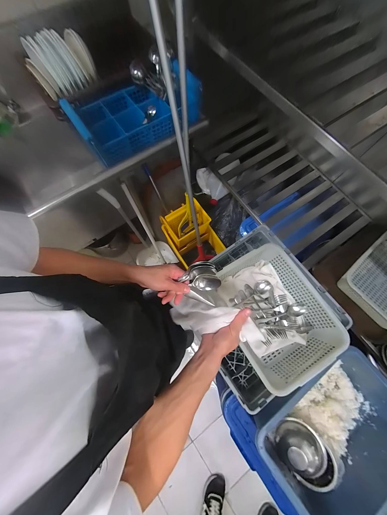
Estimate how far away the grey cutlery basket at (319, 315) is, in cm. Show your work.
Opposite edges: (236, 260), (317, 374)
True size ≈ 49.2 cm
Apparent size = √((317 − 236)² + (374 − 260)²) = 140 px
Focal length ≈ 180 px
Distance from the camera = focal length × true size ÷ apparent size = 180 × 49.2 ÷ 140 = 63.3 cm
